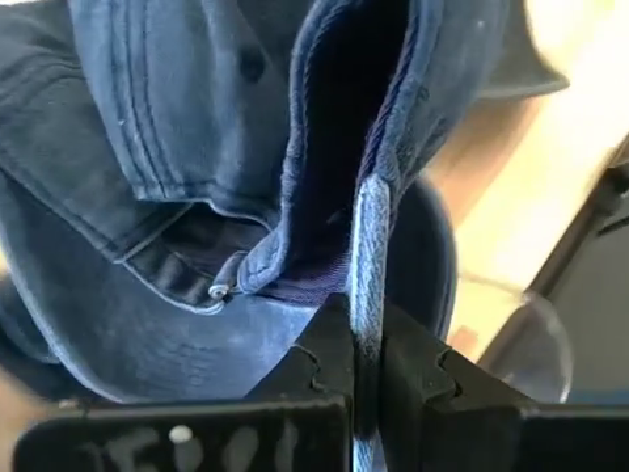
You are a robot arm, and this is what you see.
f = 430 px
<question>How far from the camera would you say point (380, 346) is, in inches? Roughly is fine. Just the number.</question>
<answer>3</answer>
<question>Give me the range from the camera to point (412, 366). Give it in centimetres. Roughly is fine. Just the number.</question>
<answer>7</answer>
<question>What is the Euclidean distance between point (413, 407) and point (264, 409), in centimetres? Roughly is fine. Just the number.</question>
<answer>4</answer>
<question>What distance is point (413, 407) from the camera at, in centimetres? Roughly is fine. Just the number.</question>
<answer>7</answer>
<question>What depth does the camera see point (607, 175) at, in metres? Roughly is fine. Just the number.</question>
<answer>0.34</answer>
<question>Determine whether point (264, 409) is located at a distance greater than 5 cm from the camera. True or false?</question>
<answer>False</answer>
